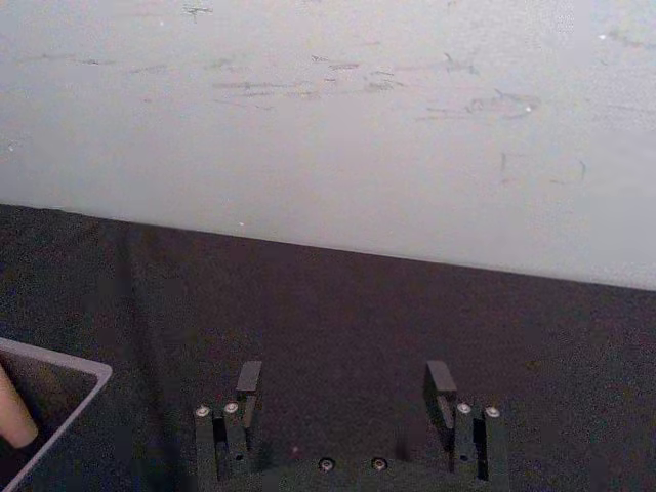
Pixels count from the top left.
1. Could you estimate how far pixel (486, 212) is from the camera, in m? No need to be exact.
0.38
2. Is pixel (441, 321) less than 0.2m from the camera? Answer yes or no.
No.
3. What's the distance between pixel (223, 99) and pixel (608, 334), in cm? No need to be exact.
39
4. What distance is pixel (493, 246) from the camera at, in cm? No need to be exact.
39
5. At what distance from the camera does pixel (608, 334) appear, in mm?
322
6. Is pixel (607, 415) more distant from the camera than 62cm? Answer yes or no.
No.
